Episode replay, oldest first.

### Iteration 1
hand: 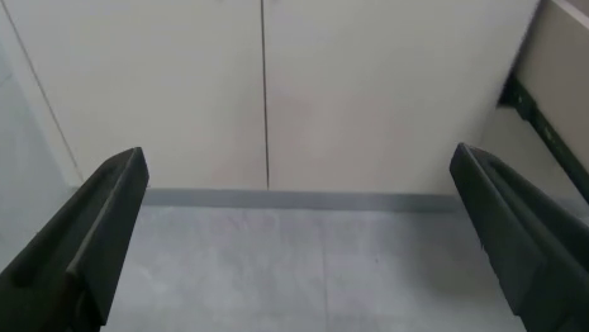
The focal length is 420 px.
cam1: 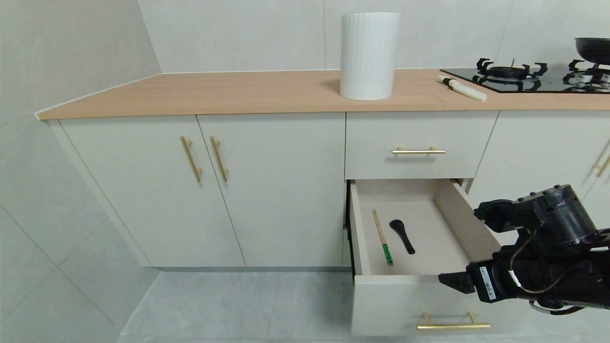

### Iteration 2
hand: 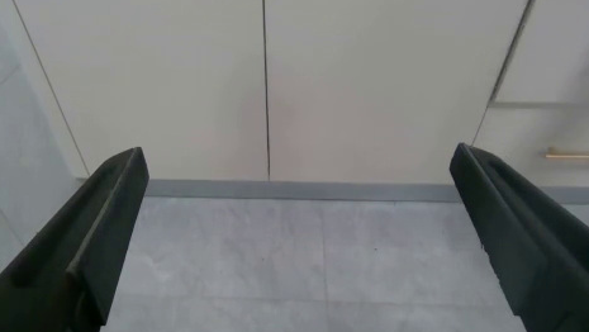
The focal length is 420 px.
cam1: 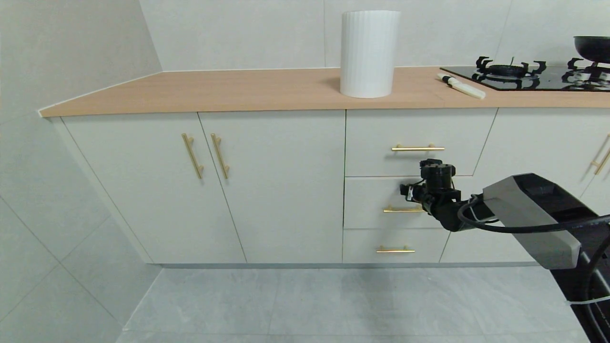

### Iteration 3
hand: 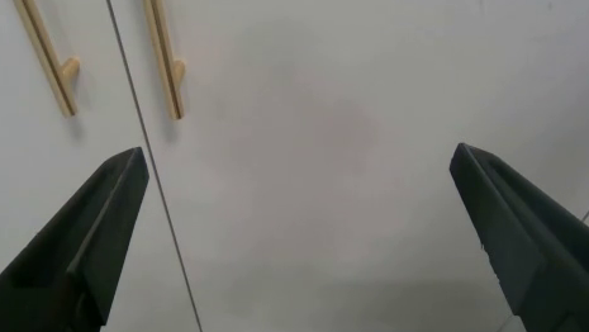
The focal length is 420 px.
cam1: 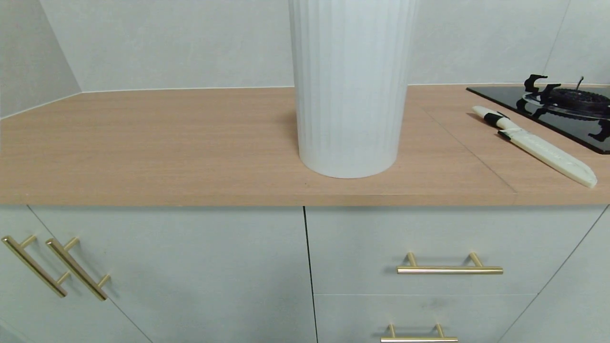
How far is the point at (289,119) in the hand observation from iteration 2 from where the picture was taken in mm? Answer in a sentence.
The point at (289,119) in the hand observation from iteration 2 sits about 826 mm away.
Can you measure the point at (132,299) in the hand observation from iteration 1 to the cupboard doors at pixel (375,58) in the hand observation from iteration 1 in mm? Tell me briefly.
Approximately 655 mm.
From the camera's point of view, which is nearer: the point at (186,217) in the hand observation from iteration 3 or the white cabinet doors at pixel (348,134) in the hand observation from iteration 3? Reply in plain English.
The white cabinet doors at pixel (348,134) in the hand observation from iteration 3.
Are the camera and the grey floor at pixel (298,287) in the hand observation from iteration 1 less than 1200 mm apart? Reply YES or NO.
YES
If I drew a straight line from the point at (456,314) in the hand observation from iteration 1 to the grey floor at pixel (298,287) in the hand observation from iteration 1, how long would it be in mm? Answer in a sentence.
That's roughly 317 mm.
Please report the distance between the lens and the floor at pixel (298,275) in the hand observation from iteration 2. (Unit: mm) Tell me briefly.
880 mm or so.
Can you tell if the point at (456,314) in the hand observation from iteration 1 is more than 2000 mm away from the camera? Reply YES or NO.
NO
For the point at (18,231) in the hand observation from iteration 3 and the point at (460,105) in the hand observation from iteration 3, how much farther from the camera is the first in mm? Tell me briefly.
Estimated 103 mm.
